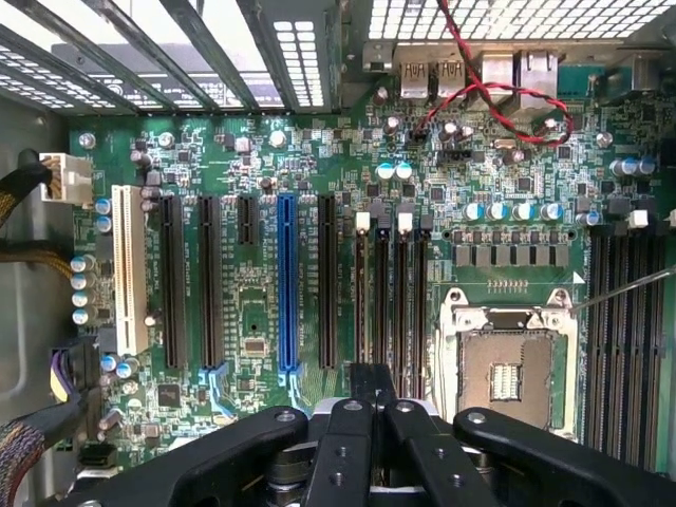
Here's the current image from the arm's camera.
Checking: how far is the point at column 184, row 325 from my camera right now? 222 millimeters
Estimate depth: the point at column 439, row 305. 221 millimeters
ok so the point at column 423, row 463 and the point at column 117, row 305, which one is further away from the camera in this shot The point at column 117, row 305
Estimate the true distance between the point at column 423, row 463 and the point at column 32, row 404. 205 millimeters
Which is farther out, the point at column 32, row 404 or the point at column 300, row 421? The point at column 32, row 404
